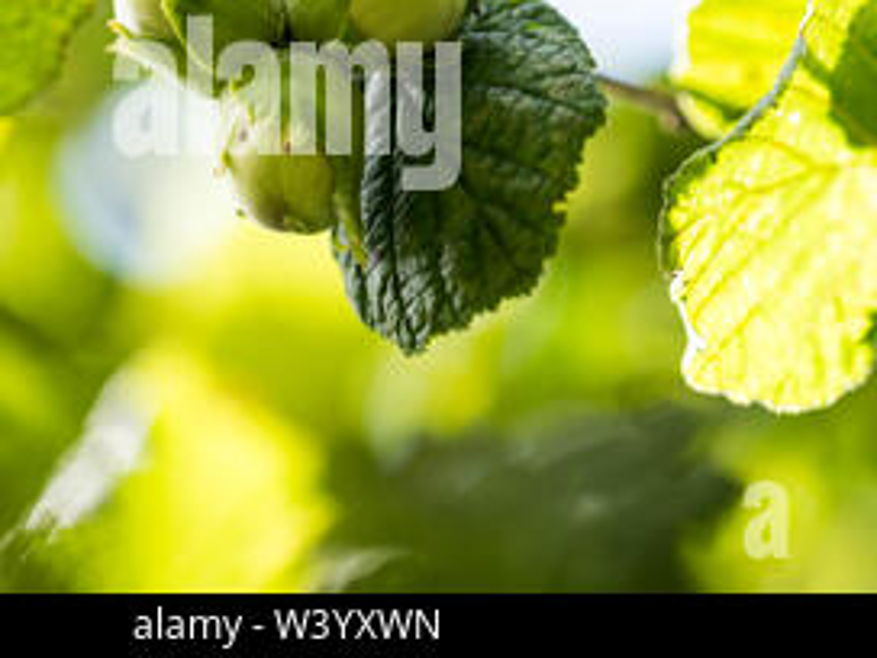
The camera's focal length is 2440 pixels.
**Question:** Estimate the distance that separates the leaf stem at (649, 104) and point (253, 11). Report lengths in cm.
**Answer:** Around 6.8 centimetres, point to point.

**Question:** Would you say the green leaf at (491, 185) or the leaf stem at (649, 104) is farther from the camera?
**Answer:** The leaf stem sits farther back.

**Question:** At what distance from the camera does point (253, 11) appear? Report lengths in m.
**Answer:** It's about 0.297 metres away.

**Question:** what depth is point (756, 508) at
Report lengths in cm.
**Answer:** 42.7 centimetres, roughly.

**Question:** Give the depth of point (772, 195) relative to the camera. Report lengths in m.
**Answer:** 0.284 metres from the camera.

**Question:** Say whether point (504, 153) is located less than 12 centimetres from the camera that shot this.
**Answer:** No.

